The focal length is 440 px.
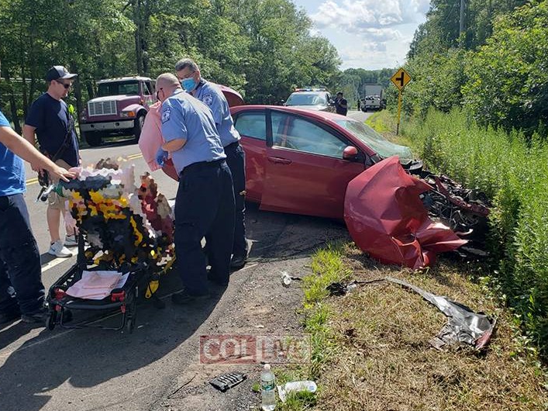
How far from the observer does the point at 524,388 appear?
2823mm

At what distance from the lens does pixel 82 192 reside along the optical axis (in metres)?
3.64

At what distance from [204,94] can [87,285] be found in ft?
7.66

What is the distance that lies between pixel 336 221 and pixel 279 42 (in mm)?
43482

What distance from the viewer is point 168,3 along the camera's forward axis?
2679cm

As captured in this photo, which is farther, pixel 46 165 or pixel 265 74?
pixel 265 74

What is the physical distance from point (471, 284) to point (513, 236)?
0.62 meters

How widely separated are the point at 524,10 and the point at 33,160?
10.8 m

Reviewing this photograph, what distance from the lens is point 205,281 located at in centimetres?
410

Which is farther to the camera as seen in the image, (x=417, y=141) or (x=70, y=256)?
(x=417, y=141)

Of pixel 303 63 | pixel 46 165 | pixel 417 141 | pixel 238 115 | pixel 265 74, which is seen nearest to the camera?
pixel 46 165

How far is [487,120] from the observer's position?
9691 mm

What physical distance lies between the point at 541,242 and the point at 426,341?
1.14 metres

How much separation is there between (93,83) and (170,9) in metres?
6.96

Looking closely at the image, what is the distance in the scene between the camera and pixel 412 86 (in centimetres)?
2399

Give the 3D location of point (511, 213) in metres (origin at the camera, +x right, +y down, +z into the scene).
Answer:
(2.28, 0.08, 4.24)

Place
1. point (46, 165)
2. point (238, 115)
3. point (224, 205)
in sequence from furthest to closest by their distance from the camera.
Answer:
point (238, 115) → point (224, 205) → point (46, 165)

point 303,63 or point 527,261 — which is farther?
point 303,63

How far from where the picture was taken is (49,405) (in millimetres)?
2814

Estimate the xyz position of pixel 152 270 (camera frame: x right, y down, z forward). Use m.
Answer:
(-1.10, 0.58, 3.99)

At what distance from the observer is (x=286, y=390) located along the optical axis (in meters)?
2.84

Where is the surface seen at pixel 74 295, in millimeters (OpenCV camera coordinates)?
(-1599, 716, 3538)

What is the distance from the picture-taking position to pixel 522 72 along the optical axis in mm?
8691
